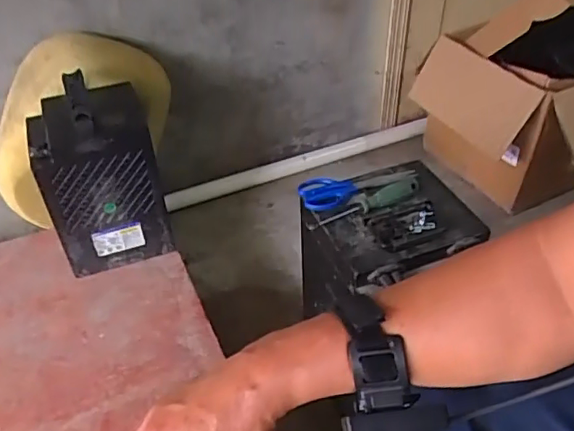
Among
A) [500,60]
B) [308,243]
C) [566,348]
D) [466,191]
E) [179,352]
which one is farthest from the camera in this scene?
[466,191]

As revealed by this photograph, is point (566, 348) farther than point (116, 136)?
No

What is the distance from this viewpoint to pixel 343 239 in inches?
27.38

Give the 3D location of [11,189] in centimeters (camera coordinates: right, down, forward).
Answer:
(-49.1, -4.6, 102.2)

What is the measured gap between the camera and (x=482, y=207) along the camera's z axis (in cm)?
125.3

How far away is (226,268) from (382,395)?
2.498 ft

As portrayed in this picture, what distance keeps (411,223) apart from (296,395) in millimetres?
378

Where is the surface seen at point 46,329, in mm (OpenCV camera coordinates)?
(-376, 177, 889)

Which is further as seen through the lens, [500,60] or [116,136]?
[500,60]

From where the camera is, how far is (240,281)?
1120 mm

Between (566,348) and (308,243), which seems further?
(308,243)

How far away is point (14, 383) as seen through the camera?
2.685 ft

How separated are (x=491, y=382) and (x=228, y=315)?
2.221 feet

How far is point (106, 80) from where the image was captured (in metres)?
0.93

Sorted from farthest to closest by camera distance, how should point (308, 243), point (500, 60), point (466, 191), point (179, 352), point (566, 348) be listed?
point (466, 191) → point (500, 60) → point (179, 352) → point (308, 243) → point (566, 348)

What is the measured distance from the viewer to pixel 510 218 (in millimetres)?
1239

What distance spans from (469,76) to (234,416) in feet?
3.74

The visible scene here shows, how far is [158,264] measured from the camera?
992 mm

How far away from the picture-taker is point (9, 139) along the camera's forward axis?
3.229 ft

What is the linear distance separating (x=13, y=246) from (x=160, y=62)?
1.409ft

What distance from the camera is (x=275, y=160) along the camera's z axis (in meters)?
1.31

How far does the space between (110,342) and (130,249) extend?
0.555 ft

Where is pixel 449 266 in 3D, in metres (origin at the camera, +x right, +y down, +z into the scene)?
(0.111, 0.035, 0.384)
